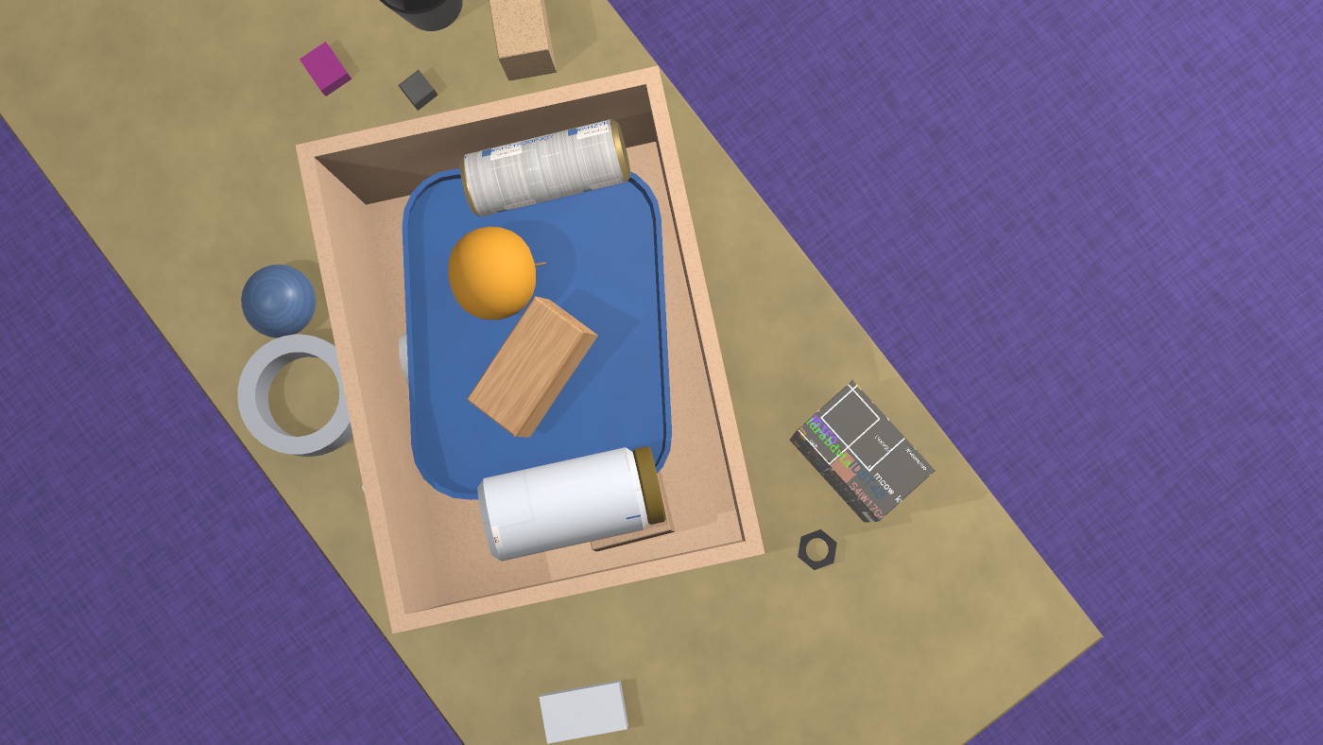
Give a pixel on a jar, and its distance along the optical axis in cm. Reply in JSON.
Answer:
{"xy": [570, 502], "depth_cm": 146.1}

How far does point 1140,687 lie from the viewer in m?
2.328

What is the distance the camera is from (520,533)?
1.463 metres

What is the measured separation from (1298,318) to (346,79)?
51.87 inches

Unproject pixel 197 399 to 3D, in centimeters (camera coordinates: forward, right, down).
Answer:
(240.0, -61.1, 3.5)

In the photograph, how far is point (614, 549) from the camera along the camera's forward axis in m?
1.654

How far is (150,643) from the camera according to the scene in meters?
2.374

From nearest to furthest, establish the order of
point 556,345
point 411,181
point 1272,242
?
1. point 556,345
2. point 411,181
3. point 1272,242

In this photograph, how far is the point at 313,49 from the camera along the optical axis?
67.18 inches

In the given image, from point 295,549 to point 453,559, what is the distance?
779 millimetres

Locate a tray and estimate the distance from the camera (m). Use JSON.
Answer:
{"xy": [577, 276], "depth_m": 1.565}

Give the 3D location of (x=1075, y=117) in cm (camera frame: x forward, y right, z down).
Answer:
(239.5, 54.4, -33.4)

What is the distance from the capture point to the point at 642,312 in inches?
61.78

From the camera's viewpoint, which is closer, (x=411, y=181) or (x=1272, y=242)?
(x=411, y=181)

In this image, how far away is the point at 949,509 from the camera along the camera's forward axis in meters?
1.650

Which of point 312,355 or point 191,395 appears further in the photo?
point 191,395

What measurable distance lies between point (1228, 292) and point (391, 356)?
1.220 m

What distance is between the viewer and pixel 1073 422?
2.361m

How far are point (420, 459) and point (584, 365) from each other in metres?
0.160
